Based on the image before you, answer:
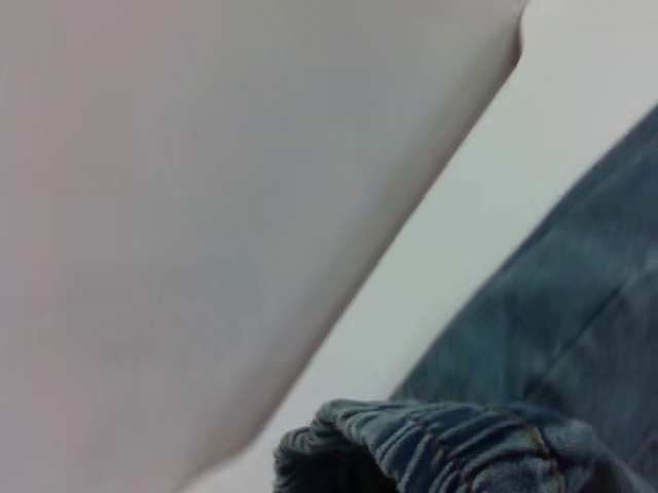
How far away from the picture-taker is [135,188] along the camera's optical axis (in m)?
0.280

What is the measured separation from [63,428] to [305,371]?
13.4 centimetres

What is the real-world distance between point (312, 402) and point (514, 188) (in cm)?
17.9

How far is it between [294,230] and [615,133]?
20.4cm

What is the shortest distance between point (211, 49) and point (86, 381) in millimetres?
165

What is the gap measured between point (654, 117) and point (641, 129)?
1.1cm

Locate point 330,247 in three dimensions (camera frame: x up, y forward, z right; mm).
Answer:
(2, 396, 5)

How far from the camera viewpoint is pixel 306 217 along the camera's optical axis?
1.216 feet

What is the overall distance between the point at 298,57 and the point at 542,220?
0.169 meters

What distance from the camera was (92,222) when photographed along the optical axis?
27.1cm

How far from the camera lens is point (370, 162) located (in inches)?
15.57

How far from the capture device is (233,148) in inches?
12.29

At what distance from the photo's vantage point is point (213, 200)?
31.5cm

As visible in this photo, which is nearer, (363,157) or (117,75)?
(117,75)

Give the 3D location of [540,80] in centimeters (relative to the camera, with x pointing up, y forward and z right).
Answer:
(11.5, 42.9, 14.8)

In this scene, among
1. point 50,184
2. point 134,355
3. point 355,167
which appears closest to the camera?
point 50,184

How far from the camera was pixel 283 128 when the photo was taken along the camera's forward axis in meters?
0.332

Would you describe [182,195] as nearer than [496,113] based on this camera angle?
Yes

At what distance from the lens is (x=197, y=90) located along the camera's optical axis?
0.286m

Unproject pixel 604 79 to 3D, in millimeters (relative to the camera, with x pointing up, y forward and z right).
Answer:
(111, 410, 183)

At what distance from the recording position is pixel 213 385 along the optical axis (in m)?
0.361

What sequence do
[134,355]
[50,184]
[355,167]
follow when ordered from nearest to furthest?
1. [50,184]
2. [134,355]
3. [355,167]

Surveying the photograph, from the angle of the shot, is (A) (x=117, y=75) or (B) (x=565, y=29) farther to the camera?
(B) (x=565, y=29)
